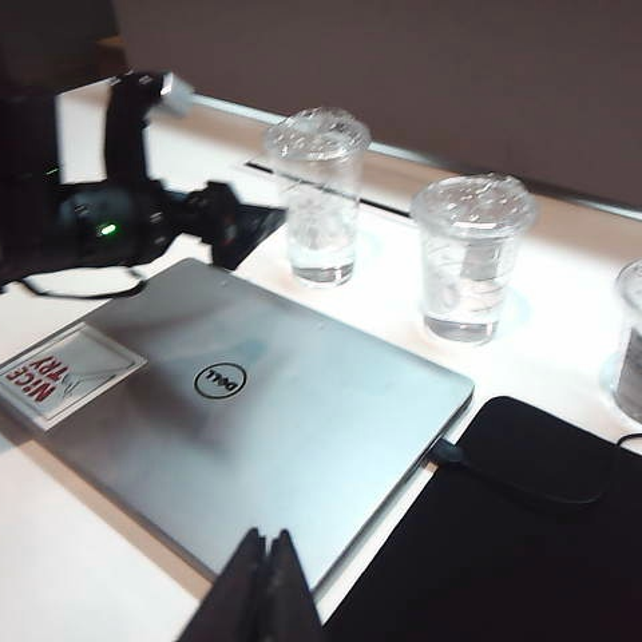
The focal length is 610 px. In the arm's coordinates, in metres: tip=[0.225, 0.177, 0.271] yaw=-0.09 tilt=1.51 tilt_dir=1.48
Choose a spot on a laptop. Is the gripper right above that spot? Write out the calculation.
Laptop: at (256, 430)
Where the gripper would land: below the picture
Offset right in the picture ~ -0.050 m
Offset up in the picture ~ 0.250 m
Picture right, in the arm's axes = (cos(yaw), sin(yaw)) = (cos(-0.09), sin(-0.09)) = (0.996, -0.090)
Picture up, in the arm's axes = (-sin(yaw), cos(yaw)) = (0.090, 0.996)
Move = offset right * picture right + offset up * picture up = -0.050 * (0.996, -0.090) + 0.250 * (0.090, 0.996) = (-0.027, 0.254) m
New position = tip + move = (0.225, 0.177) + (-0.027, 0.254) = (0.198, 0.431) m
Length of the move = sqrt((-0.027)**2 + 0.254**2) = 0.255 m
Lined up (within 0.02 m)? 0.255 >= 0.02, so no
